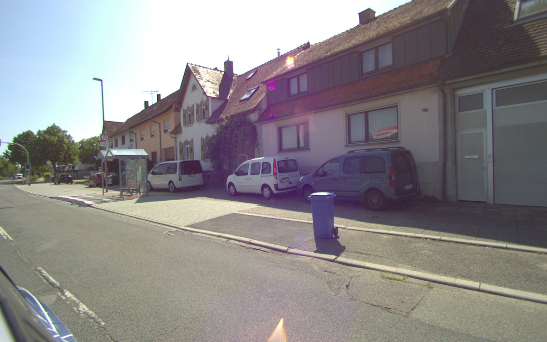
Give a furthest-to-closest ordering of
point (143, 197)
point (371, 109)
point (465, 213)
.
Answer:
point (143, 197)
point (371, 109)
point (465, 213)

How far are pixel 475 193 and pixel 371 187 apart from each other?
325cm

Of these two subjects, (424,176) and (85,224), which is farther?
(424,176)

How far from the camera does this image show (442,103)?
9109 millimetres

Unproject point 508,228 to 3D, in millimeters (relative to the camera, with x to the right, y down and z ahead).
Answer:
(4765, 1142, 5661)

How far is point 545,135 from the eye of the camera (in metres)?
7.61

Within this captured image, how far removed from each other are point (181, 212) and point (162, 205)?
2393 millimetres

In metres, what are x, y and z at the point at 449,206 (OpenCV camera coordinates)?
(5.10, 1.01, 8.05)

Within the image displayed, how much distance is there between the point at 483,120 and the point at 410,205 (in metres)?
3.37

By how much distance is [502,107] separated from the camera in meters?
8.28

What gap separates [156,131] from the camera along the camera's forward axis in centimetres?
2954

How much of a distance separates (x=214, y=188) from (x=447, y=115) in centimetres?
1302

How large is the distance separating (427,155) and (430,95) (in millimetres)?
1935

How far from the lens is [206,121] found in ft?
66.8

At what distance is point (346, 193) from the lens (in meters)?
9.33

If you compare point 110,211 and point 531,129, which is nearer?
point 531,129

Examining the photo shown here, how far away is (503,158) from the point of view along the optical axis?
8.32m

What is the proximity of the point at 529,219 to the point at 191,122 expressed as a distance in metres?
21.8

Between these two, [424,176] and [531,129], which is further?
[424,176]

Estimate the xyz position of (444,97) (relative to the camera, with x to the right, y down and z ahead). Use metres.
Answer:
(5.55, -2.25, 9.00)

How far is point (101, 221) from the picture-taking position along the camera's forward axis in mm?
9140

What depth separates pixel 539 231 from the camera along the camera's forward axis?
5.40m

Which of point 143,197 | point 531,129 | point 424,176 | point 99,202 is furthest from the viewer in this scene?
point 143,197
